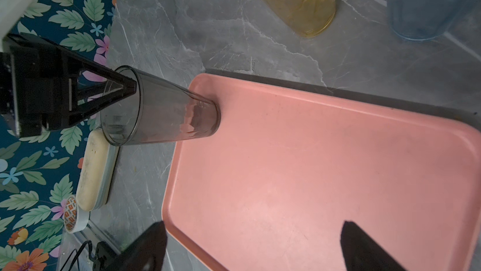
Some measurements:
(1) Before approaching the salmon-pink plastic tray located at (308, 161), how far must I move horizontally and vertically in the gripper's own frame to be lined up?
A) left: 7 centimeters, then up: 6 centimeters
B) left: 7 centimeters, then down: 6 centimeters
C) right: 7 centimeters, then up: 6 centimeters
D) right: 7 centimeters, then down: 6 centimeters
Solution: D
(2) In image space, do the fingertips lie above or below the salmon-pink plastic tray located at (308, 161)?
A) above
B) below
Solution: B
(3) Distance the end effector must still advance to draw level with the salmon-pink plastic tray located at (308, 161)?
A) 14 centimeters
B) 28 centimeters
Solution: A
